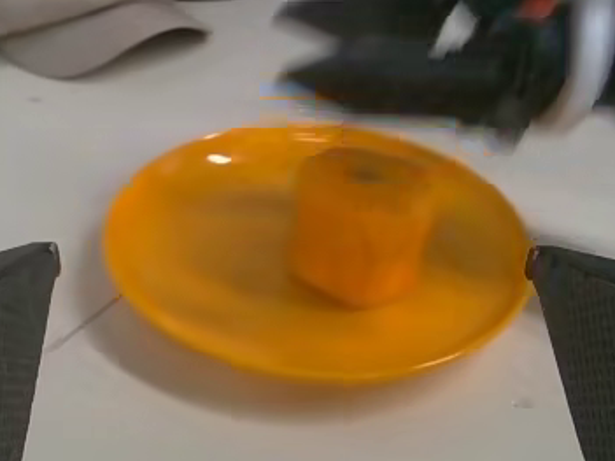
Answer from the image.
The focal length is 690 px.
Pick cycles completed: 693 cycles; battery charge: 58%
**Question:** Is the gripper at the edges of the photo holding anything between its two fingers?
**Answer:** The two fingers are wide apart and don't appear to be gripping anything.

**Question:** What distance separates the surface at 288,263 from the chunky orange fruit at 363,225?
**Answer:** 5.5 centimeters

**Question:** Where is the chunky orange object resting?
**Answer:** On the plate.

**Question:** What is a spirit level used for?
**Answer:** Checking if a surface is level.

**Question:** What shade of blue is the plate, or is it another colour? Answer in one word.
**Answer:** Orange.

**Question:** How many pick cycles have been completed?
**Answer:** 693 pick cycles have been completed.

**Question:** How far off is the chunky orange fruit at 363,225 from whoever took this picture?
**Answer:** 27.8 centimeters

